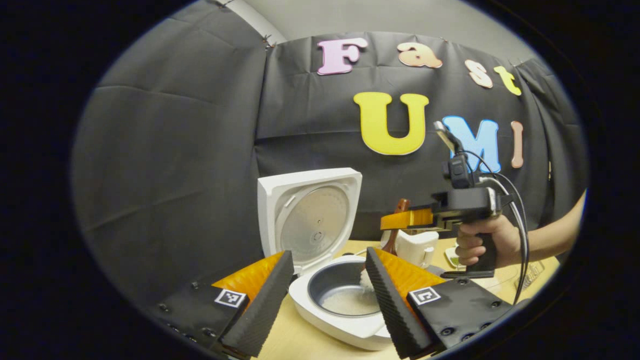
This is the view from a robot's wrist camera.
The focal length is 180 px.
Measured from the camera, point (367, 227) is 81.2 centimetres away.
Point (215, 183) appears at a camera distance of 60.5 centimetres.
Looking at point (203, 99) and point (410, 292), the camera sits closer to point (410, 292).
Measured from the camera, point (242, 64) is 64.6 centimetres away.
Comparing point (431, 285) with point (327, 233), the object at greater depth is point (327, 233).
